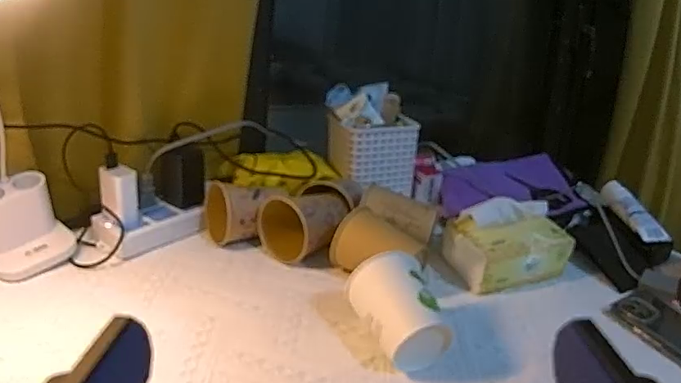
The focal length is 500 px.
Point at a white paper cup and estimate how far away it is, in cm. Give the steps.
Position in the image: (390, 297)
Endpoints: (372, 258), (424, 367)
Size in the image = √((424 − 372)² + (367 − 258)²) = 121 px
True size ≈ 9.8 cm
Depth = focal length × true size ÷ size in the image = 500 × 9.8 ÷ 121 = 40.5 cm
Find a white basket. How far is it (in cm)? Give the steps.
Position in the image: (367, 153)
Endpoints: (327, 145), (415, 157)
Size in the image = √((415 − 327)² + (157 − 145)²) = 89 px
True size ≈ 11.8 cm
Depth = focal length × true size ÷ size in the image = 500 × 11.8 ÷ 89 = 66.3 cm
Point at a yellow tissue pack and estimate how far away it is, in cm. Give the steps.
Position in the image: (517, 252)
Endpoints: (508, 222), (509, 288)
Size in the image = √((509 − 508)² + (288 − 222)²) = 66 px
True size ≈ 6.9 cm
Depth = focal length × true size ÷ size in the image = 500 × 6.9 ÷ 66 = 52.3 cm
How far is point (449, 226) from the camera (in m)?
0.54
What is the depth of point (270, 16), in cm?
65.3
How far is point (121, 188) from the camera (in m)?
0.50
